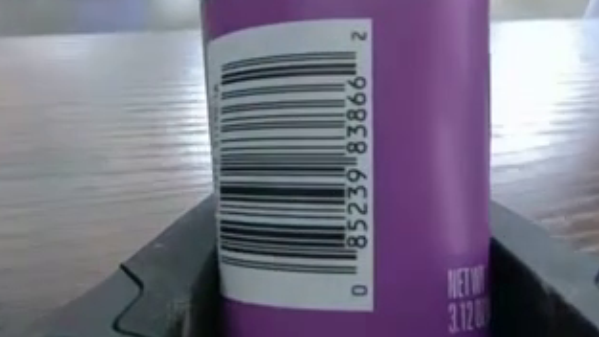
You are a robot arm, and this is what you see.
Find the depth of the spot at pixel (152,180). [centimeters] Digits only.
16.1
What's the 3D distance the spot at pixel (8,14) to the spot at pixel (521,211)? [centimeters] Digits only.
238.1
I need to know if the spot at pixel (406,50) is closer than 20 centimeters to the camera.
yes
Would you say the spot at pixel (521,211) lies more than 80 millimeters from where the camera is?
yes
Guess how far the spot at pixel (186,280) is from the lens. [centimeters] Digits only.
7.6
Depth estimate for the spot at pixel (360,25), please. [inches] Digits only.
2.8
